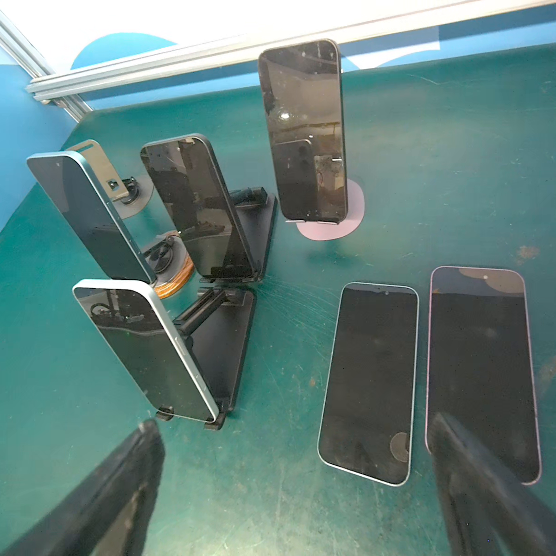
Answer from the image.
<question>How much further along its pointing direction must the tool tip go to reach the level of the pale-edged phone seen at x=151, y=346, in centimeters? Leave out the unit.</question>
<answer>12.1</answer>
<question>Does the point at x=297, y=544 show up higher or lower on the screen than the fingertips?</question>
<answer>lower</answer>
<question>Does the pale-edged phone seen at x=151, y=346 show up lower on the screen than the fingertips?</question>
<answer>no</answer>
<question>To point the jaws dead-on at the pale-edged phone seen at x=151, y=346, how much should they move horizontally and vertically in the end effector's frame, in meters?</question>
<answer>0.102 to the left / 0.075 down</answer>
